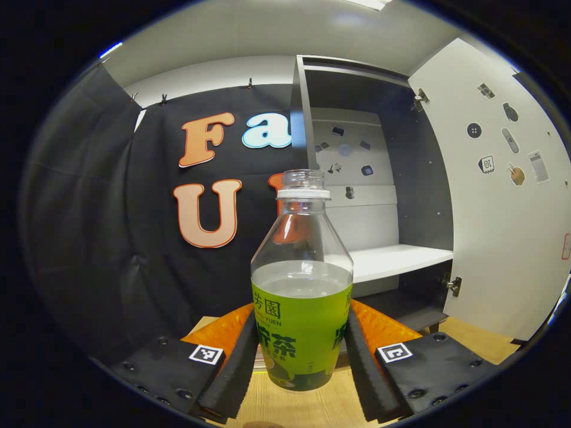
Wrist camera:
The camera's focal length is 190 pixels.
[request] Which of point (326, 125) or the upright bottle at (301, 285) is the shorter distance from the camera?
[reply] The upright bottle at (301, 285).
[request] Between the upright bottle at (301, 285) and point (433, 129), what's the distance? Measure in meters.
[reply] About 0.576 metres.
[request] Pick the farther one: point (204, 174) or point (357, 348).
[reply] Point (204, 174).
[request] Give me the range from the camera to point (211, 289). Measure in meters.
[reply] About 0.765 metres.
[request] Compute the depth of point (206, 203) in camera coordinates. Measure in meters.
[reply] About 0.746 metres.
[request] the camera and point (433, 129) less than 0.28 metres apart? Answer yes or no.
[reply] No.
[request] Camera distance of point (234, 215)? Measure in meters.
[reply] About 0.747 metres.
